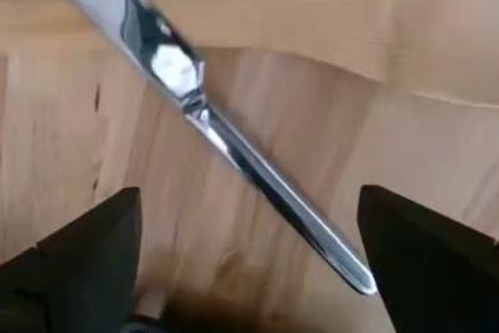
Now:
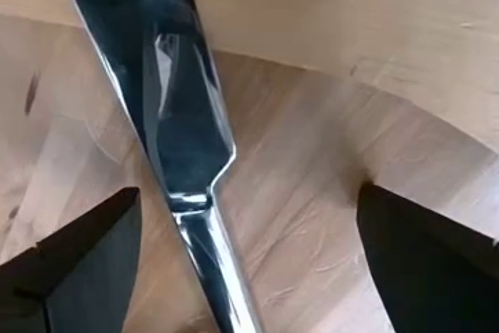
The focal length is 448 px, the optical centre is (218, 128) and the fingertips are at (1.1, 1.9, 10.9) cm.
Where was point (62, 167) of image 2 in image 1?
[120, 146]
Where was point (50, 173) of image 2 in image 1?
[113, 152]
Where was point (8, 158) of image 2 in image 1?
[88, 145]
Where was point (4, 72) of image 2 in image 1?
[82, 89]
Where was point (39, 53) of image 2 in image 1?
[98, 71]
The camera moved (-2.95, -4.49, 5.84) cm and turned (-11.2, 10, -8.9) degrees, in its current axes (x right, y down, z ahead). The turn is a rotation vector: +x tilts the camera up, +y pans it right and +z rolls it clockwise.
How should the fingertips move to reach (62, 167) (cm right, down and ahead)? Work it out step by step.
In image 1: (120, 146)
Lens distortion: small
With the camera's turn undone = (120, 146) rotated by (11.2, -10, 8.9) degrees = (37, 33)
Disparity in y = 33 - 167 = -134 px
Pixels from centre = 33 - 128 = -95 px
Depth = (focal length × move down - pixels from centre × move ahead) / disparity = (448 × (-4.49) - (-95) × 5.84) / (-134) = (-2011.52 - (-554.8)) / (-134) = -1456.72 / (-134) = 10.9 cm
Right of the camera = (x - centre x) × depth / focal length = (62 - 218) × 10.9 / 448 = -3.8 cm
Down from the camera = (y - centre y) × depth / focal length = (167 - 128) × 10.9 / 448 = 0.9 cm
From the fingertips = (right, down, depth) - fingertips = (-3.8, 0.9, 10.9) - (1.1, 1.9, 10.9) = (-4.9, -1.0, 0.0) cm
Between the fingers? maybe
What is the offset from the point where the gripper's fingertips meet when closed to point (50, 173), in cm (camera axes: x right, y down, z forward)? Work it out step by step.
In image 1: (113, 152)
Lens distortion: small
With the camera's turn undone = (113, 152) rotated by (11.2, -10, 8.9) degrees = (29, 39)
Disparity in y = 39 - 173 = -134 px
Pixels from centre = 39 - 128 = -89 px
Depth = (focal length × move down - pixels from centre × move ahead) / disparity = (448 × (-4.49) - (-89) × 5.84) / (-134) = (-2011.52 - (-519.76)) / (-134) = -1491.76 / (-134) = 11.1 cm
Right of the camera = (x - centre x) × depth / focal length = (50 - 218) × 11.1 / 448 = -4.2 cm
Down from the camera = (y - centre y) × depth / focal length = (173 - 128) × 11.1 / 448 = 1.1 cm
From the fingertips = (right, down, depth) - fingertips = (-4.2, 1.1, 11.1) - (1.1, 1.9, 10.9) = (-5.3, -0.8, 0.2) cm
Between the fingers? no
